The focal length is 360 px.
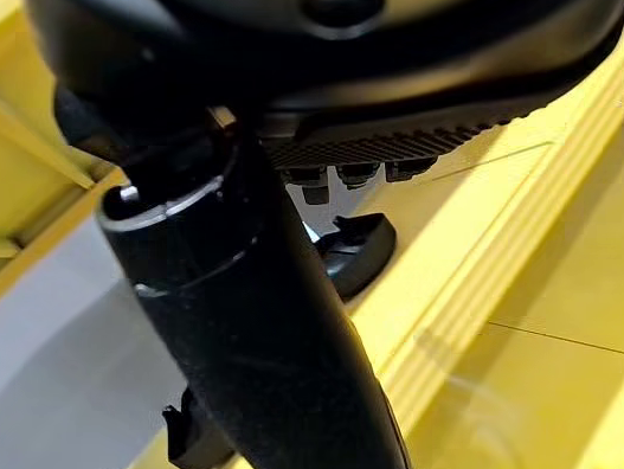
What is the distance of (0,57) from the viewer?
252mm

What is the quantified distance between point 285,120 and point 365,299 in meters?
0.380

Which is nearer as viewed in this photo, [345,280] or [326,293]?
[326,293]

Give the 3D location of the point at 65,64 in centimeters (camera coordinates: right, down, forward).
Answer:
(-3.5, -2.4, 5.2)

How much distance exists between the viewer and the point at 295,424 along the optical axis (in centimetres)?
7.1

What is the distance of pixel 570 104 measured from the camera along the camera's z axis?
1.303 feet

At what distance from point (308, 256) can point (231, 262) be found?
16 millimetres

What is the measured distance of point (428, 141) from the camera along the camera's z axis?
7.2cm

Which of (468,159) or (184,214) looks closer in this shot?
(184,214)

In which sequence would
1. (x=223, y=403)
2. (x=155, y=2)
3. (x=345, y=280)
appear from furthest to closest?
(x=345, y=280)
(x=223, y=403)
(x=155, y=2)

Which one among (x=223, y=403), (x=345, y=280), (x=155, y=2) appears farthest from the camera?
(x=345, y=280)

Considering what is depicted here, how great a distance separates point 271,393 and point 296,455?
0.062ft

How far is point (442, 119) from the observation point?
0.210ft

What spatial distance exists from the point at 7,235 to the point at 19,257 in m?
0.039

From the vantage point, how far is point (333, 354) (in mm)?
69

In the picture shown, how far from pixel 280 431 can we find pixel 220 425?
13mm

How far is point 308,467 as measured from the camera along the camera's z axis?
7.7 cm

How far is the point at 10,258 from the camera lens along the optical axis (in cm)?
51.9

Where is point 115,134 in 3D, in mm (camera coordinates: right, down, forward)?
(-31, -16, 57)

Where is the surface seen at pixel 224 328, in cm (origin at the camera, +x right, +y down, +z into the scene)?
(-1.6, 1.7, 6.3)

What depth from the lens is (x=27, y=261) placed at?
531mm

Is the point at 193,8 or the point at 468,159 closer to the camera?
the point at 193,8
